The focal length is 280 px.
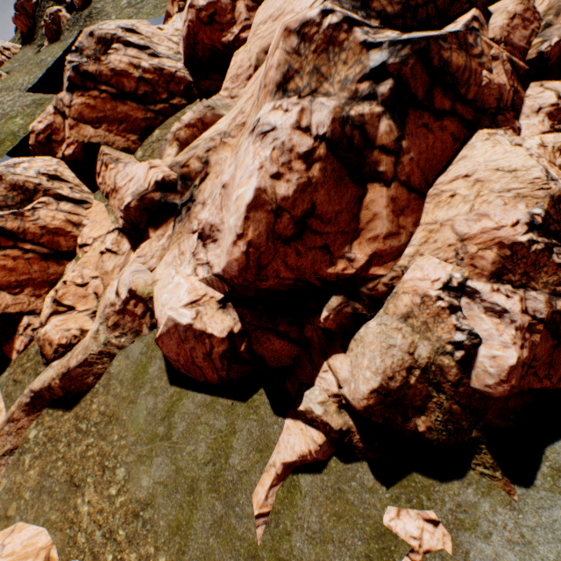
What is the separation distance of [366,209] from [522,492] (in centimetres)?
906

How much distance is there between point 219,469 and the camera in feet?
35.2

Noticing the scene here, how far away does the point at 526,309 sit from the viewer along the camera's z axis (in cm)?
729

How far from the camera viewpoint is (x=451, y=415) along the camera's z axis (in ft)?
25.5

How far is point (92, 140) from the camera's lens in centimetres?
2488

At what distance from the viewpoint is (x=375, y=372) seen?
8.20 metres

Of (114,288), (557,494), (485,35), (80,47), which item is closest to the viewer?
(557,494)

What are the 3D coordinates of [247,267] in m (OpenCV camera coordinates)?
(-1.10, -0.43, 9.41)

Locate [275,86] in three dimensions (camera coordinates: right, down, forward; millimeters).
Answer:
(-190, -7636, 11031)

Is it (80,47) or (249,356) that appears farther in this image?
(80,47)

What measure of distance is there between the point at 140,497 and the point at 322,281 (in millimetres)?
11654

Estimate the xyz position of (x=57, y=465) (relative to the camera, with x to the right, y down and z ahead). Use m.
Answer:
(-11.29, 9.38, 14.20)

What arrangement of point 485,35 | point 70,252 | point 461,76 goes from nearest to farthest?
point 461,76 → point 485,35 → point 70,252

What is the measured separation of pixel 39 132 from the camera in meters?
26.2

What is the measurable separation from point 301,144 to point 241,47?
2051 centimetres

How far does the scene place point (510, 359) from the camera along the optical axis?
6.93m

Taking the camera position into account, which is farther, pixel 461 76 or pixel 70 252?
pixel 70 252

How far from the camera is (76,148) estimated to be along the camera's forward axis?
24.9 meters

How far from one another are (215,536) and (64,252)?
2167cm

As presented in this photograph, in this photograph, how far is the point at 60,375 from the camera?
50.3 ft

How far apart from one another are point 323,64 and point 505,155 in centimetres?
673

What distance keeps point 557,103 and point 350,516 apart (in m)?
16.0

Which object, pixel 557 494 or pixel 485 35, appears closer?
pixel 557 494
